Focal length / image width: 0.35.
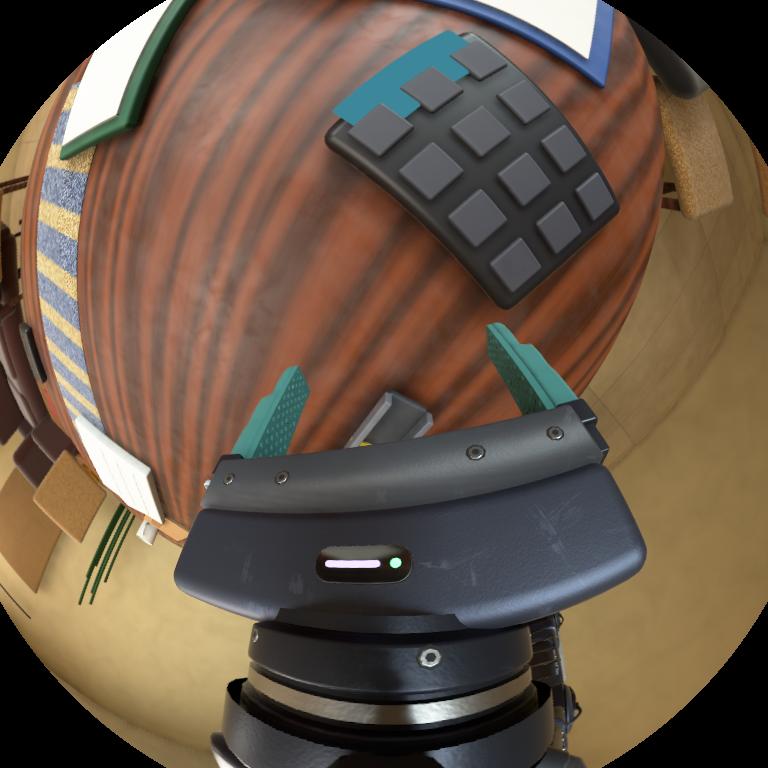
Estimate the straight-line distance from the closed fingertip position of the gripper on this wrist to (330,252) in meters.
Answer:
0.126

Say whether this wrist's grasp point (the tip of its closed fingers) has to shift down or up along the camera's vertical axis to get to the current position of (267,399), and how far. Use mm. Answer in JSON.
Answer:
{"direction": "down", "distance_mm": 22}

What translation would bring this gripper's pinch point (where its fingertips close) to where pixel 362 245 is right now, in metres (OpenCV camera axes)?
(-0.023, -0.104, 0.054)

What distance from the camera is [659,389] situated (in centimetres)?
122.8

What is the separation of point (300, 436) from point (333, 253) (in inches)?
9.24

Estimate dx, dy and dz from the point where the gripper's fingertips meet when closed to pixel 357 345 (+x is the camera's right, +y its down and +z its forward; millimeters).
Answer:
(-31, -24, 109)

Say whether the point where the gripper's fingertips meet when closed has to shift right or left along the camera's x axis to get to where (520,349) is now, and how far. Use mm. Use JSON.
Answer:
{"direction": "right", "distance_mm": 56}

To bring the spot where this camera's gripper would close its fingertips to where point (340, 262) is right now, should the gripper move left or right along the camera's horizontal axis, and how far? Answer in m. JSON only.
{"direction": "left", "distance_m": 0.043}

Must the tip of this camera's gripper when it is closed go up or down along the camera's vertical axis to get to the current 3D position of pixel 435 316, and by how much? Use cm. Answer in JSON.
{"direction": "up", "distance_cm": 4.9}

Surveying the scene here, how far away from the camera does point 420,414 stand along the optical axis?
29.0 cm

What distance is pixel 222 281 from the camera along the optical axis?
0.722 ft

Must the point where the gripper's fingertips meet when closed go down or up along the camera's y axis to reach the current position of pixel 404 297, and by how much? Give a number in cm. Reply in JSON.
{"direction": "up", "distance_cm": 6.4}

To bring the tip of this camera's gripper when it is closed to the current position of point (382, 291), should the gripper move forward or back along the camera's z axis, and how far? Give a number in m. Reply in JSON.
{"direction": "forward", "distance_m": 0.077}

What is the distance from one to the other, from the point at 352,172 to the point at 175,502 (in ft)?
2.771

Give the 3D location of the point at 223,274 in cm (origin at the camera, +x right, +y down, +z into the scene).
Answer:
(-16.0, -10.9, 21.6)

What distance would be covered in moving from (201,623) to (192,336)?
3.634 meters

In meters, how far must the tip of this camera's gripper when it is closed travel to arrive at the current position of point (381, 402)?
0.121

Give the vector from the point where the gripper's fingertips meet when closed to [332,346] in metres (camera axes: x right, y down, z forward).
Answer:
(-0.057, -0.023, 0.110)

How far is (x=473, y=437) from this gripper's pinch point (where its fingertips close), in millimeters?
96

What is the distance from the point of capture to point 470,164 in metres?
0.142
